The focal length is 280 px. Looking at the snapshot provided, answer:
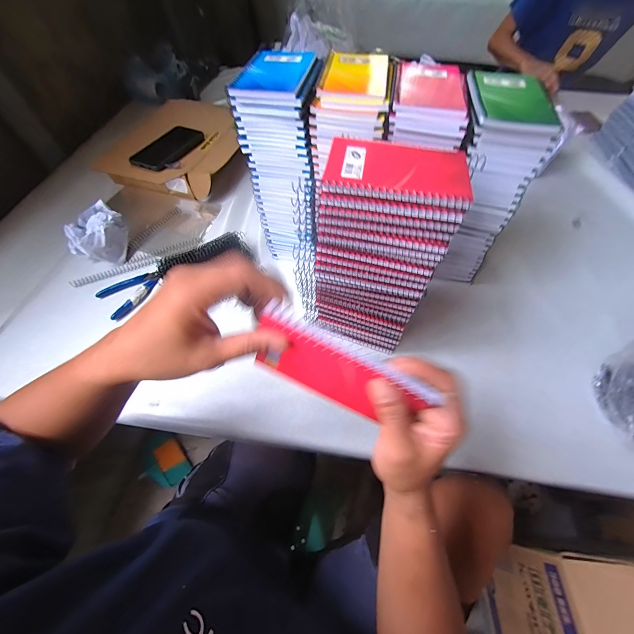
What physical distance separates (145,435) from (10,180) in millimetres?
870

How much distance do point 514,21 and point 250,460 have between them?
1610 millimetres

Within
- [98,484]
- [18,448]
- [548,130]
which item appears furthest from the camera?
[98,484]

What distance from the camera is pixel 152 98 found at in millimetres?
874

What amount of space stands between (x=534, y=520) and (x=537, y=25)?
155.4cm

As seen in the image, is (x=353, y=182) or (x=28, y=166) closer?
(x=353, y=182)

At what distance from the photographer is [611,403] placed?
389 millimetres

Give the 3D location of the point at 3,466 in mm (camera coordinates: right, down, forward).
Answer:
(-230, 109, 208)

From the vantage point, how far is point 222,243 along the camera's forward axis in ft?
1.812

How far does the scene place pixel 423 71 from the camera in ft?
1.214

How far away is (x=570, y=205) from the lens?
671 mm

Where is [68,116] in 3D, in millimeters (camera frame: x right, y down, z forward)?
(-690, -557, 787)

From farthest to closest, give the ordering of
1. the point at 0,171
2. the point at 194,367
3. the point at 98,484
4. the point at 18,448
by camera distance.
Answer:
the point at 98,484 > the point at 0,171 > the point at 18,448 > the point at 194,367

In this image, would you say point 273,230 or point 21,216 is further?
point 21,216

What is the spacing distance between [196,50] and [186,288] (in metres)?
1.728

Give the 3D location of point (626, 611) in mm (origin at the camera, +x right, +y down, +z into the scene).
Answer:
(415, 396, 381)

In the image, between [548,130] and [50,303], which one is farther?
[50,303]

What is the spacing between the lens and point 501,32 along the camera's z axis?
1031 millimetres

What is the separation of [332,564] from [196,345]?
40.6 centimetres

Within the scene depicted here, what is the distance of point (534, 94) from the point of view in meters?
0.348

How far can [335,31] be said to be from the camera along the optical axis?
74.6cm

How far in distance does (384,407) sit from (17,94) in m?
1.078

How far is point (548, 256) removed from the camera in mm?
560
